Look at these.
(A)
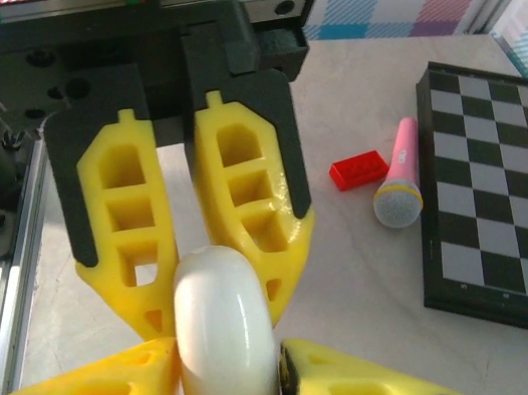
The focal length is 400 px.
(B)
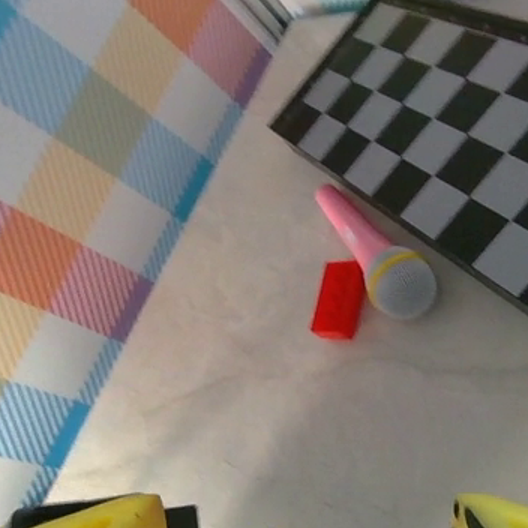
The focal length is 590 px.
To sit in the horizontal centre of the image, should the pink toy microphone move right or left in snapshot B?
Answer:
Left.
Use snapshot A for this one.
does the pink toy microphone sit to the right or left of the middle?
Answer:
Right.
